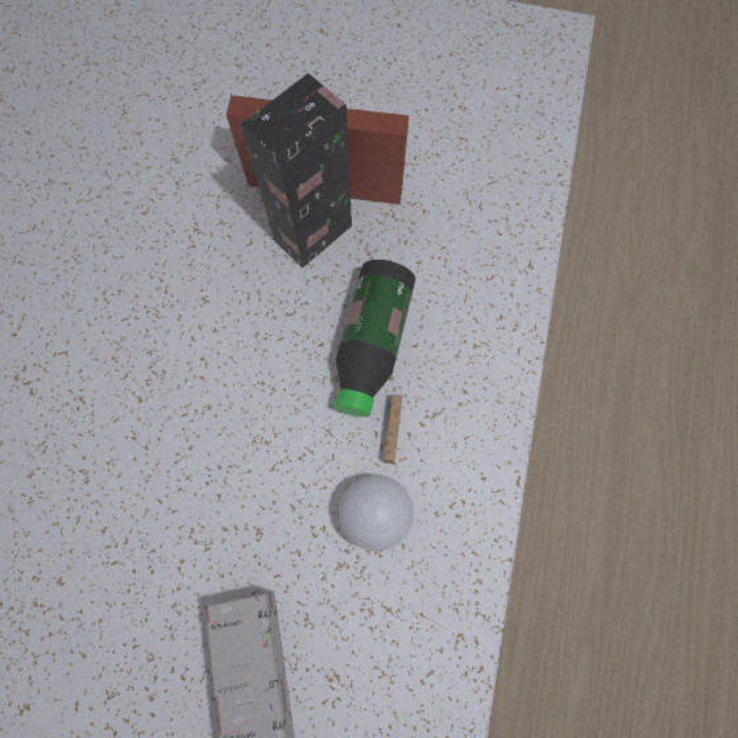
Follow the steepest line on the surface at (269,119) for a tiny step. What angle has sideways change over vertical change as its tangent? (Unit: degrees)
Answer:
About 90°
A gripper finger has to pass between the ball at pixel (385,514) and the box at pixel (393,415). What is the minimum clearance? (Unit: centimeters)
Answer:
About 1.6 cm
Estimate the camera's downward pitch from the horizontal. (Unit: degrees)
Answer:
About 72°
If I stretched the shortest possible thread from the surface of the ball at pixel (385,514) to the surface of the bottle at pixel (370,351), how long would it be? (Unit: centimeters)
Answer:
About 4.9 cm
